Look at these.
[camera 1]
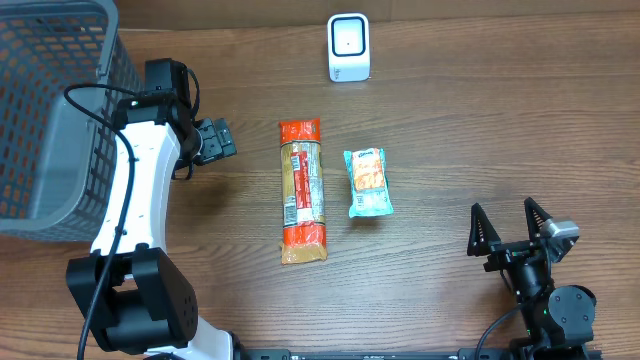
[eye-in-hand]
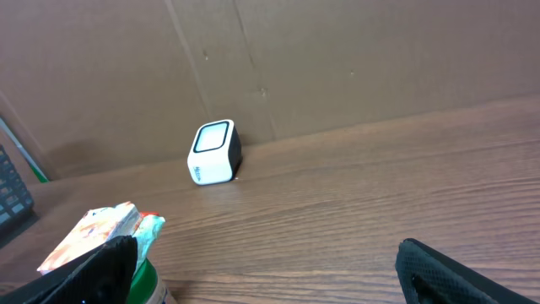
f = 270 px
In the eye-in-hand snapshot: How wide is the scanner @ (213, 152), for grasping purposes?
~12cm
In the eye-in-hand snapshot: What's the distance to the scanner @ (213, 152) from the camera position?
~53cm
